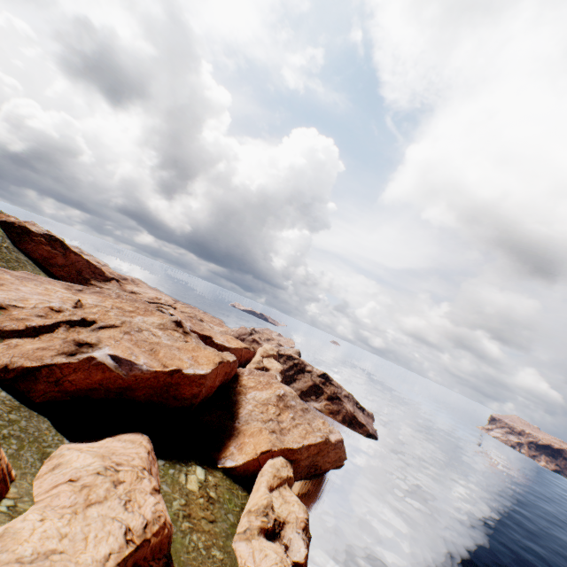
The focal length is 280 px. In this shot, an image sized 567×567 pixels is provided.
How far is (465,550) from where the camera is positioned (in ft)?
150

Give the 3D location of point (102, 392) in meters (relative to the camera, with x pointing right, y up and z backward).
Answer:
(-20.95, -12.65, -32.78)

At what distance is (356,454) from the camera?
63.1m

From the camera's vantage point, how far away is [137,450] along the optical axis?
2642cm

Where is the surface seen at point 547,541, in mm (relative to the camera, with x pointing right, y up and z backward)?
(57601, -56250, -61750)

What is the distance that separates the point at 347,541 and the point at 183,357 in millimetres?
33089

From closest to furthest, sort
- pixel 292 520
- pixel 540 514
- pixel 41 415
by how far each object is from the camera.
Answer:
pixel 41 415 < pixel 292 520 < pixel 540 514

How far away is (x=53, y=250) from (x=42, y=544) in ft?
215

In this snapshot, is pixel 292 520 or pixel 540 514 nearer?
pixel 292 520

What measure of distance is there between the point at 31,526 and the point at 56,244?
212ft

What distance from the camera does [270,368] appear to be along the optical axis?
76.6 m

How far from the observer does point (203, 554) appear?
23.9m

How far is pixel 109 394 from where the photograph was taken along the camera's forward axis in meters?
34.1

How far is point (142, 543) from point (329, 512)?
104 feet

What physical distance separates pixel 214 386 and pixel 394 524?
3559cm

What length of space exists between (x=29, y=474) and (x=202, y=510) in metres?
15.8

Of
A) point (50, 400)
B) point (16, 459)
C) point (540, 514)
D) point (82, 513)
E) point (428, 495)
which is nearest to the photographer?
point (82, 513)

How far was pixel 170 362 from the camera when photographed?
127 ft

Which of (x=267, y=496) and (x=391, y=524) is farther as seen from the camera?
(x=391, y=524)

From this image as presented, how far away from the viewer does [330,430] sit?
49.4 meters

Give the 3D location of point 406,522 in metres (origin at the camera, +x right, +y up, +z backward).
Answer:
(20.04, -39.00, -46.31)

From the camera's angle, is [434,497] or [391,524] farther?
[434,497]

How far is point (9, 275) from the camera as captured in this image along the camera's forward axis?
140 ft
